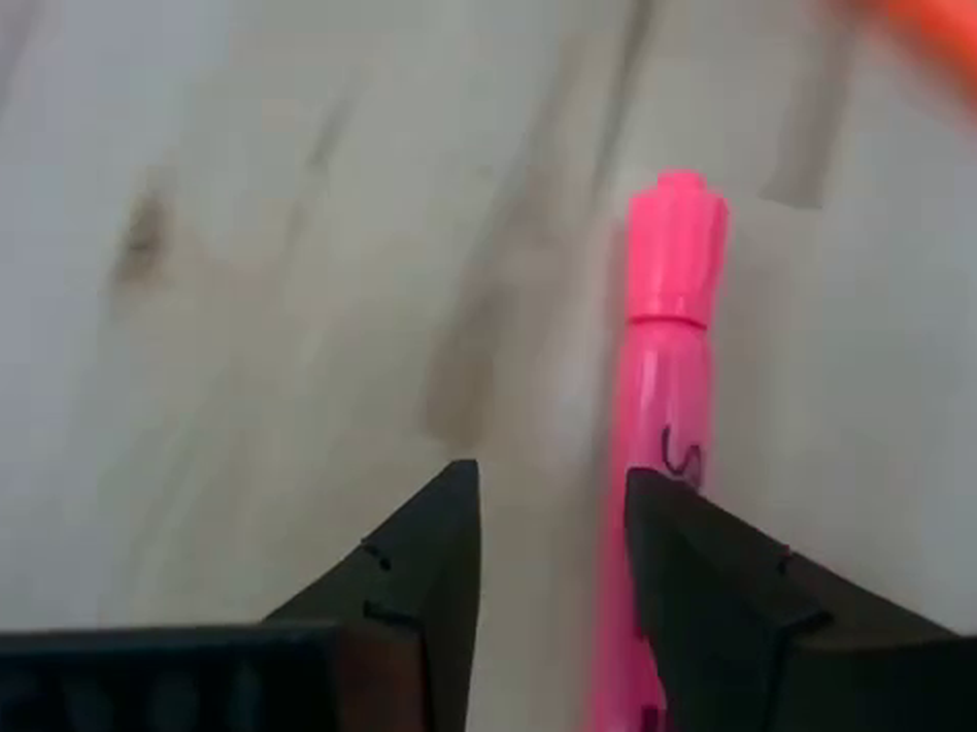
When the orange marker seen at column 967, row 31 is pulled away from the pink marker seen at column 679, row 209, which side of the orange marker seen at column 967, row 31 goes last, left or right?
Left
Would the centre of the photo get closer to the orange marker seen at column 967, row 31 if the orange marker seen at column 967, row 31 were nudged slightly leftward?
Yes
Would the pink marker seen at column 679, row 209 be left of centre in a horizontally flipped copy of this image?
Yes
